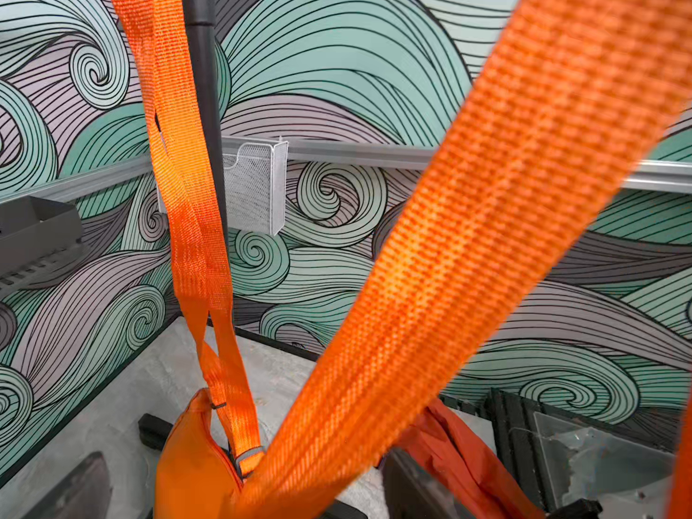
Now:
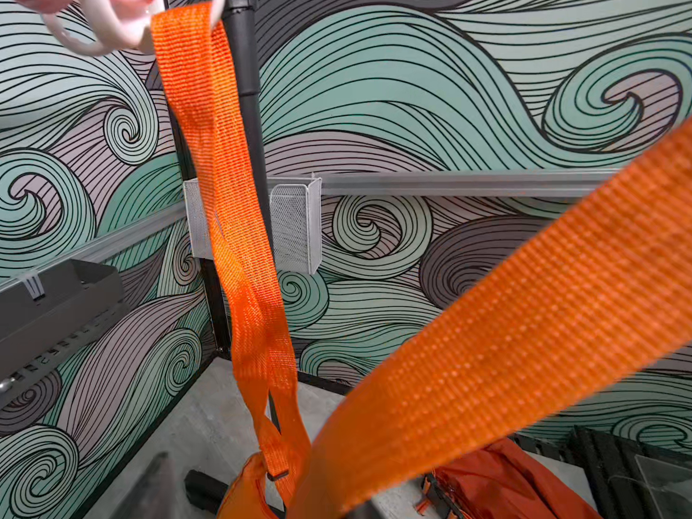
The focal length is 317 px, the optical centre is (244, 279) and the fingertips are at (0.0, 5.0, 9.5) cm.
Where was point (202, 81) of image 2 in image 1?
out of view
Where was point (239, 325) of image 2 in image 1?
[178, 241]
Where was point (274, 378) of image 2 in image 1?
[212, 299]
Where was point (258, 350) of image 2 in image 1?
[198, 269]
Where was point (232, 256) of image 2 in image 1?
[174, 172]
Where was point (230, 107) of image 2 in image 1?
[175, 22]
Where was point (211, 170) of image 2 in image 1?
[156, 79]
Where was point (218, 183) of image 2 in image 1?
[163, 94]
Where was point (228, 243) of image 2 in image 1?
[171, 160]
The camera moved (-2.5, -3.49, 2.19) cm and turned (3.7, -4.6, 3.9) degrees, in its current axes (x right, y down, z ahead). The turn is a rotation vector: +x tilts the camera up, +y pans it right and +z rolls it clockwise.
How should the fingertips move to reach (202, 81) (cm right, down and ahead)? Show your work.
Same point in image 1: out of view, so can't triangulate
Estimated depth ≈ 13.5 cm
Right of the camera ≈ -1.8 cm
Down from the camera ≈ -8.0 cm
Offset = (right, down, depth) - fingertips = (-1.8, -8.0, 13.5) - (0.0, 5.0, 9.5) = (-1.8, -13.0, 4.0) cm
Between the fingers? no
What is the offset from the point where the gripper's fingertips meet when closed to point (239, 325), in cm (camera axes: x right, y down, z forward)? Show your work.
Same point in image 1: (178, 241)
Lens distortion: small, but non-square pixels can throw off triangulation
Estimated depth ≈ 18.4 cm
Right of the camera ≈ -0.3 cm
Down from the camera ≈ 2.5 cm
Offset = (right, down, depth) - fingertips = (-0.3, 2.5, 18.4) - (0.0, 5.0, 9.5) = (-0.3, -2.5, 8.9) cm
Between the fingers? no
